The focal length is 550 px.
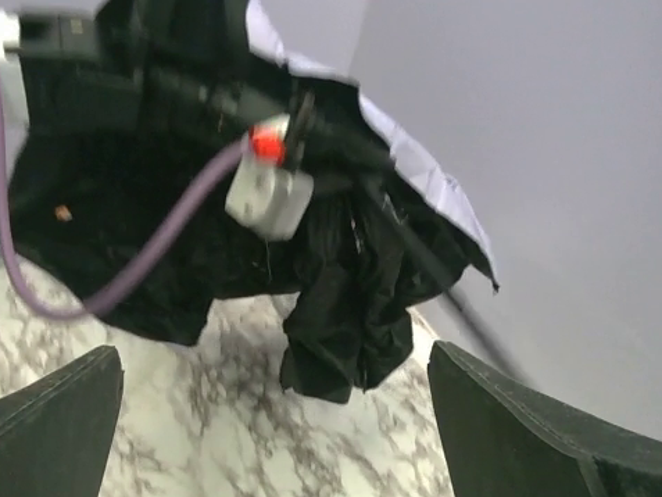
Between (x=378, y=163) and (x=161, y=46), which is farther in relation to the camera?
(x=378, y=163)

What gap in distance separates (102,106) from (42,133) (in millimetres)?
48

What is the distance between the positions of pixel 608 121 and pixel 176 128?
0.493 meters

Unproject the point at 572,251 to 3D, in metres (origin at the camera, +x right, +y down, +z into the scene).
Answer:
(0.301, 0.005, 0.701)

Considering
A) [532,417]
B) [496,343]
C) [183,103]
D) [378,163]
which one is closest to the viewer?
[532,417]

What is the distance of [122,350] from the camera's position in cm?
73.1

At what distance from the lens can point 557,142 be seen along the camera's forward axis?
0.694 meters

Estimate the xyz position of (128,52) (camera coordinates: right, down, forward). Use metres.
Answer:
(-0.132, -0.128, 0.355)

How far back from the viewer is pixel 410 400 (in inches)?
31.50

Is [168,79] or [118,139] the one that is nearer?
[168,79]

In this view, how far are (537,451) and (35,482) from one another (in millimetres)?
87

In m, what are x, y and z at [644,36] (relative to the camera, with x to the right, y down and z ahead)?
(0.325, -0.219, 0.597)

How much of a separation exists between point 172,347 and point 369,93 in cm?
53.7

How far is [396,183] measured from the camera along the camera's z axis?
1.743 feet

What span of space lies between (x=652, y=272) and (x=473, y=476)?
0.610 metres

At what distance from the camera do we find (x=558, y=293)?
726 mm

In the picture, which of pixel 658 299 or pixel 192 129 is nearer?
pixel 192 129

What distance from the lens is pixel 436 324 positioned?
924 mm

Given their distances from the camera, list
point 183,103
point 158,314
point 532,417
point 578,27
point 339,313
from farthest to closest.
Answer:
point 578,27 > point 339,313 > point 158,314 > point 183,103 > point 532,417

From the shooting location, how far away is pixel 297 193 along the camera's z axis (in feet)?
1.123

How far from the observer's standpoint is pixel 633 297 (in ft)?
2.119

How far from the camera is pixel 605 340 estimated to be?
26.86 inches

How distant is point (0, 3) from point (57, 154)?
36.7 cm
